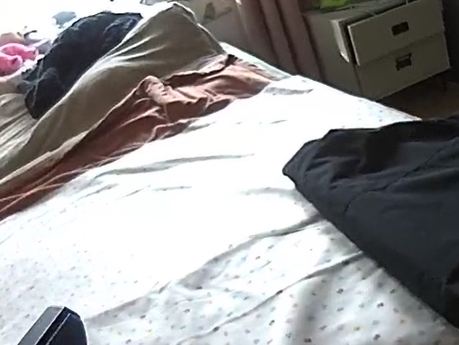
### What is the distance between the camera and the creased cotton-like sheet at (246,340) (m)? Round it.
0.54

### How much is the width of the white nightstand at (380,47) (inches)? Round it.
14

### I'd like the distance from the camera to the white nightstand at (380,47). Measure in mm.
1781

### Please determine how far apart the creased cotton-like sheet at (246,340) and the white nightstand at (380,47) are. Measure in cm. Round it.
143

